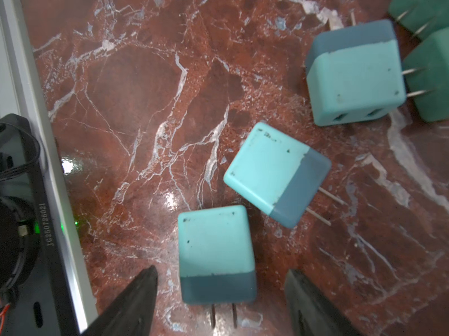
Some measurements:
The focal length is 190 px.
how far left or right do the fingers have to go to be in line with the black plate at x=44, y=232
Estimate: 133 mm left.
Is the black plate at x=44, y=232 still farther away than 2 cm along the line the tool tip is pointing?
yes
